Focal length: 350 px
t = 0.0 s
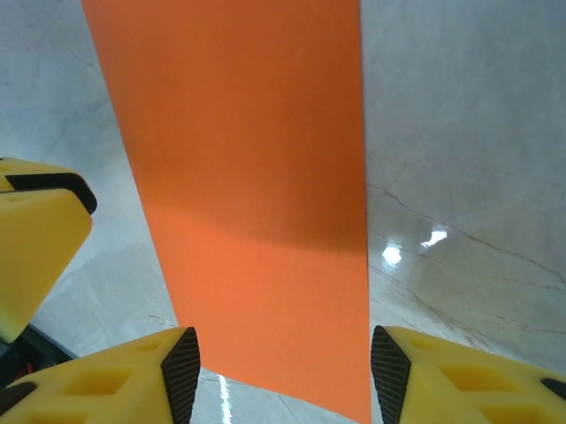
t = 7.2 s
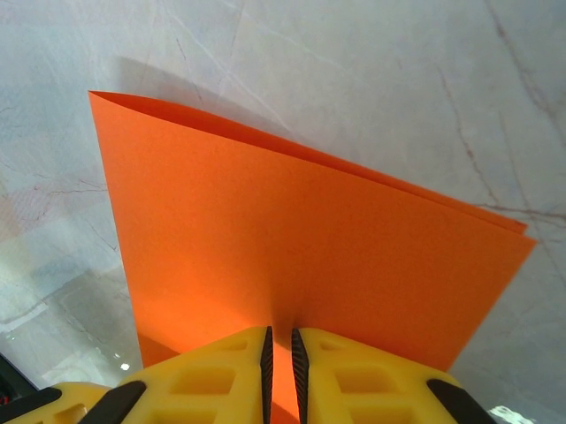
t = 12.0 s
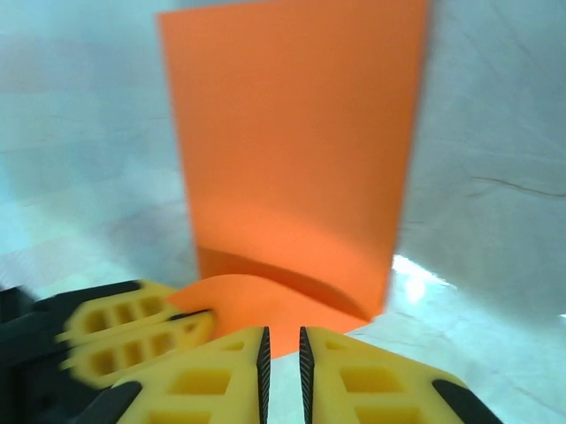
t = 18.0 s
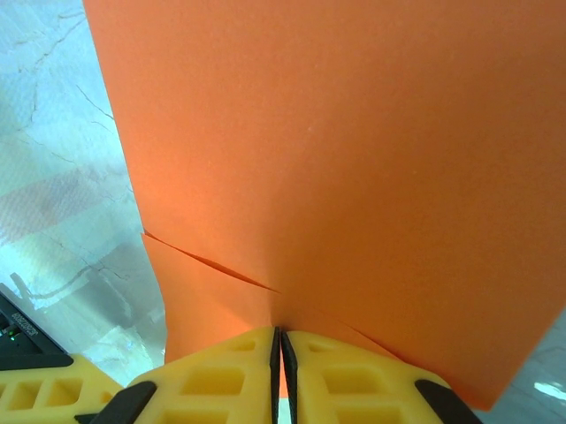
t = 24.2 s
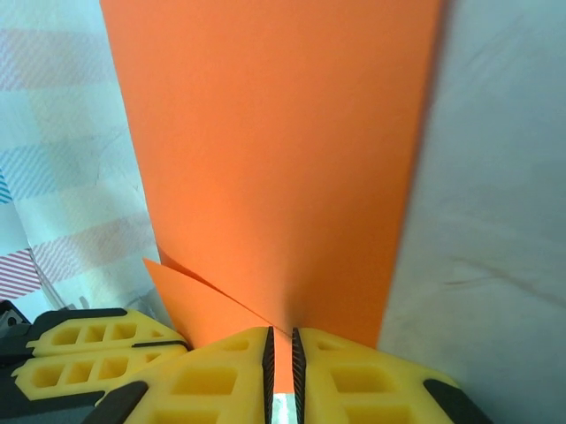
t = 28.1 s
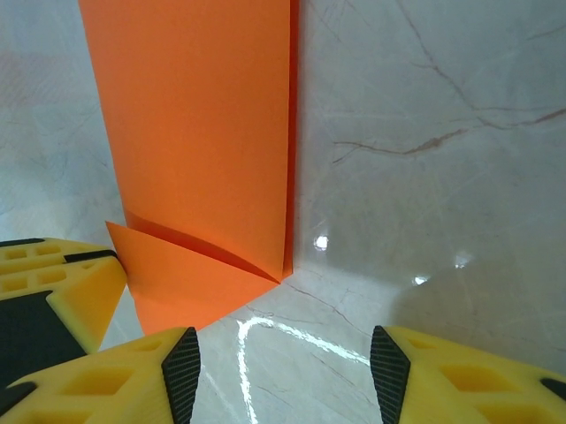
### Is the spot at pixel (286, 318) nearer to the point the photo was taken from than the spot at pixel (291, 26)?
no

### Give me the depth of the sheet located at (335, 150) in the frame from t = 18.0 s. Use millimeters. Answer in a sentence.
I'd estimate 59 mm.

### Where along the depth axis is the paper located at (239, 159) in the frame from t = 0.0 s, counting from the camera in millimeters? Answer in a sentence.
I'd estimate 117 mm.

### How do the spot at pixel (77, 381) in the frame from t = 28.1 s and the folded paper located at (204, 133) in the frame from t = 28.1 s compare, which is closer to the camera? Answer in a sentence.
The spot at pixel (77, 381) in the frame from t = 28.1 s is closest.

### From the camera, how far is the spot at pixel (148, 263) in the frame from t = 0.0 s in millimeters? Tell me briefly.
Estimated at 175 mm.

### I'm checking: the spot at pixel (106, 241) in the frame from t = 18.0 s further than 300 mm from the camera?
no

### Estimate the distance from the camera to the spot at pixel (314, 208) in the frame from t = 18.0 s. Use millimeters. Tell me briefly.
67 mm or so.

